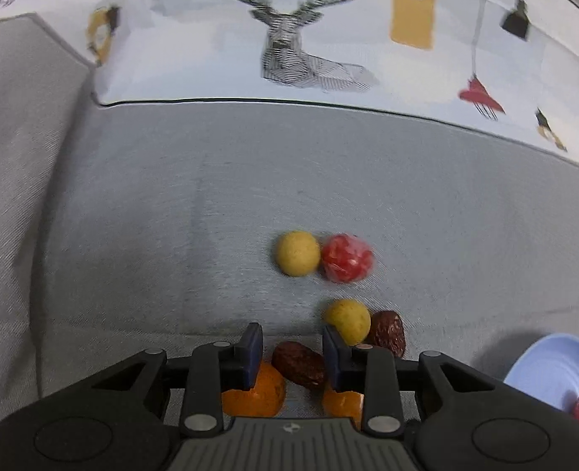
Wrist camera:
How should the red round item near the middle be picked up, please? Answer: Gently, with a light, even grip.
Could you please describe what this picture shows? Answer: A black two-fingered gripper is held over a grey surface with several small round yellow, orange, red and dark brown fruit-like items, with part of a pale dish at the right and a white patterned strip with a deer design along the top.
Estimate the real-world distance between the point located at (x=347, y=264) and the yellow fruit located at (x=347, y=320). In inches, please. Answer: 1.3
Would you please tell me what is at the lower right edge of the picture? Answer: It is part of a pale, light bluish round dish or plate.
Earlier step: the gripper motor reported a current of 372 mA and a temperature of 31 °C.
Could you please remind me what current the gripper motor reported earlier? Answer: The gripper motor reported a current of 372 mA.
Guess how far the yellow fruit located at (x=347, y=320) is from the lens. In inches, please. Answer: 6.6
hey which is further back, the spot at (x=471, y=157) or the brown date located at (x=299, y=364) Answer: spot at (x=471, y=157)
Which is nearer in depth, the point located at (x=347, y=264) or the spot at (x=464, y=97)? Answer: point located at (x=347, y=264)
